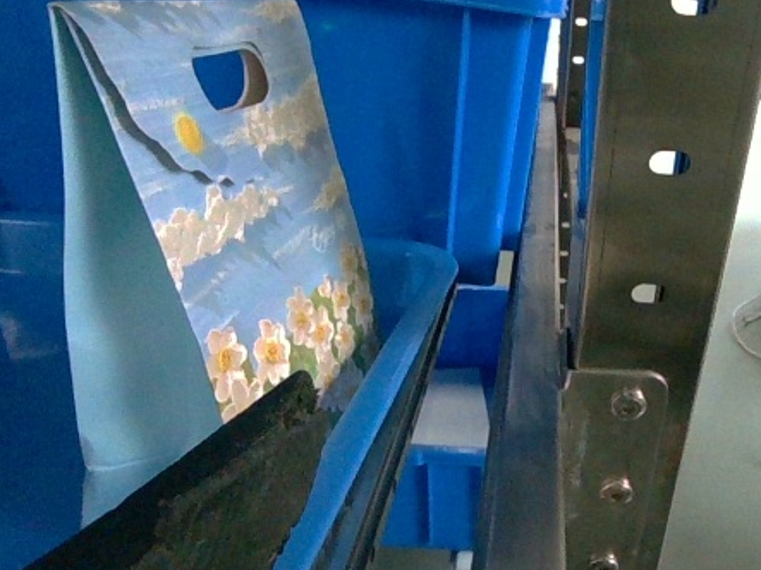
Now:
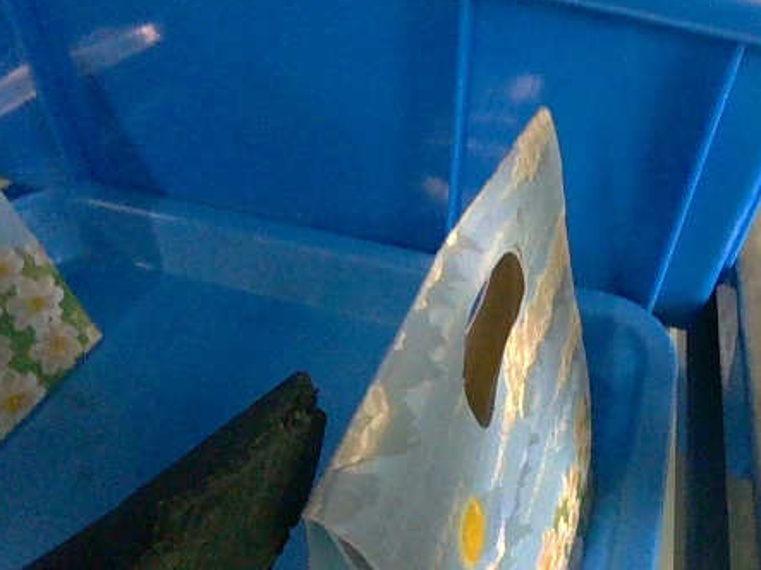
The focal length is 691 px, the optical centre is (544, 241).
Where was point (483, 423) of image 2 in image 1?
[212, 103]
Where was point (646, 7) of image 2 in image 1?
out of view
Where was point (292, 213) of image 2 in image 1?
hidden
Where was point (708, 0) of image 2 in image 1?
out of view
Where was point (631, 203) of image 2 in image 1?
[414, 156]
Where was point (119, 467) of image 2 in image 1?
out of view
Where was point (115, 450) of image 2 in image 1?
out of view
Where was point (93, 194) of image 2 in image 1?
out of view
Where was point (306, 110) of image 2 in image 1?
hidden
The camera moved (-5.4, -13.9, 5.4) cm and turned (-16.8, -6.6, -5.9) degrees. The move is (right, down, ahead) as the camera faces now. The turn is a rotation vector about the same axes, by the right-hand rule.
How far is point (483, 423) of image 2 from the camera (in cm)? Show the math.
Match in image 1: (212, 103)
Lens distortion: small
With the camera's turn undone = (212, 103) rotated by (16.8, 6.6, 5.9) degrees = (301, -148)
Disparity in y = -148 − 423 = -571 px
Pixels from centre = -148 − 241 = -389 px
Depth = (focal length × move down − pixels from centre × move ahead) ÷ disparity = (691 × (-13.9) − (-389) × 5.4) ÷ (-571) = (-9604.9 − (-2100.6)) ÷ (-571) = -7504.3 ÷ (-571) = 13.1 cm
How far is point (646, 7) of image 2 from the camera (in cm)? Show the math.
Match in image 1: out of view, so can't triangulate
Estimated depth ≈ 23.3 cm
